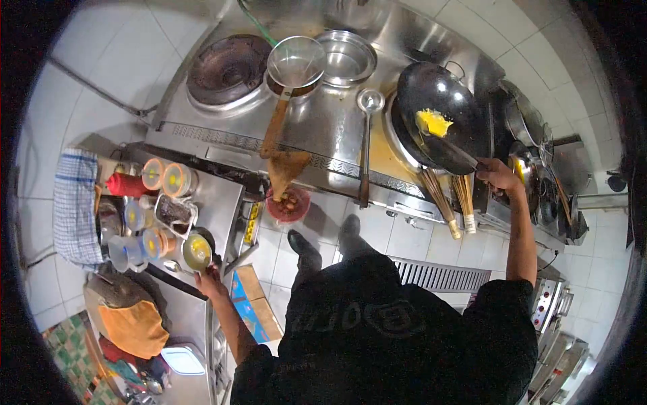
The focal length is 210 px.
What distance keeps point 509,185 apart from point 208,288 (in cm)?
82.0

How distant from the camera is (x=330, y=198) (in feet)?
4.917

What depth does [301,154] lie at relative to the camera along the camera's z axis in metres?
0.675

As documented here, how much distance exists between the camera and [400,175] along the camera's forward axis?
2.570 ft

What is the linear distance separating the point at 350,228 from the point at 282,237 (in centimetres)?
46.8

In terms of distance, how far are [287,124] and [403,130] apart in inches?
18.39

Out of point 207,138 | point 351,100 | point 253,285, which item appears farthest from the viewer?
point 253,285

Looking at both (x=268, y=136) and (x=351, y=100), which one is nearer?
(x=268, y=136)

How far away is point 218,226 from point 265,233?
0.801 meters

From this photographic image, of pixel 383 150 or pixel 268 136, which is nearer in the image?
pixel 268 136

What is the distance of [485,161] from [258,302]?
151.3 centimetres

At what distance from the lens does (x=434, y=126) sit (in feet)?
2.406

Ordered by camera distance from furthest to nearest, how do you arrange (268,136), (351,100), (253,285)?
(253,285) → (351,100) → (268,136)

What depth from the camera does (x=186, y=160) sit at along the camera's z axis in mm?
690

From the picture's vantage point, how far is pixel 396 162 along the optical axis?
780 millimetres

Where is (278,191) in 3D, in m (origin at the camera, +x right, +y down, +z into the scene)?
(-0.178, -0.040, 0.685)

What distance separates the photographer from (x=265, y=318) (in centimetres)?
127.0

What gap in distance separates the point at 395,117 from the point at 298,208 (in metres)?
0.755

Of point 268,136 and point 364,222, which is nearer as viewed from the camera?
point 268,136

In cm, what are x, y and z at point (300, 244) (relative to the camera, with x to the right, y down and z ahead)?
(-20.1, 26.7, 134.9)

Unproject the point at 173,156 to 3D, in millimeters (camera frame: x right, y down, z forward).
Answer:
(-672, -202, 682)

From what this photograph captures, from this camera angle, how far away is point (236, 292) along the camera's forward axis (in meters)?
1.251

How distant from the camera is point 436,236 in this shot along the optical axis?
1536 mm
